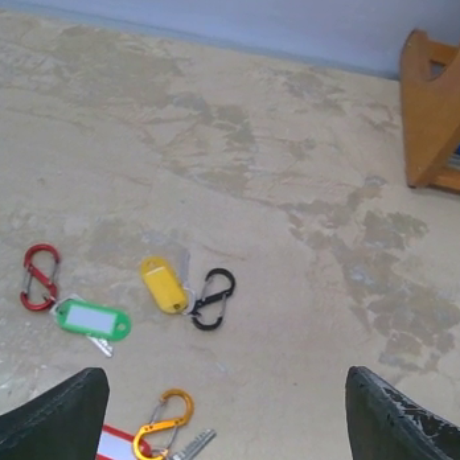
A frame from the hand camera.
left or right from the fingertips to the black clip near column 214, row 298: left
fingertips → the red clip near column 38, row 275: 25 centimetres
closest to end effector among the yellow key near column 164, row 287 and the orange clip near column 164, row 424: the orange clip
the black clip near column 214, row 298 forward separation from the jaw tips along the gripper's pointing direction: 17 centimetres
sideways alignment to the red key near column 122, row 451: 7 centimetres left
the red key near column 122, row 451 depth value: 31 centimetres
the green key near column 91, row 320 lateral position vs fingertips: 10 centimetres left
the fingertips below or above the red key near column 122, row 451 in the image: above
